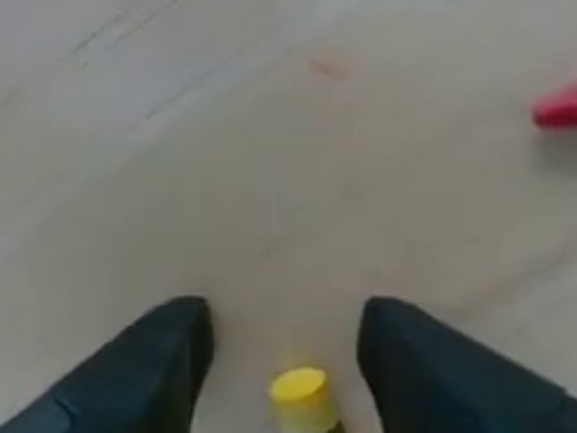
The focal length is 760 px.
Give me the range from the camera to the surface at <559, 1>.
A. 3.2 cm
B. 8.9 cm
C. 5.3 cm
B
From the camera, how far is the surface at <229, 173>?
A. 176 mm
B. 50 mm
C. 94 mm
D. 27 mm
C
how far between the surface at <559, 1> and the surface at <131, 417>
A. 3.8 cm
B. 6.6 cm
B
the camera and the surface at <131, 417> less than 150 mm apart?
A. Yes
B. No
A
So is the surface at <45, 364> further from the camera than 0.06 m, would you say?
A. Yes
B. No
A
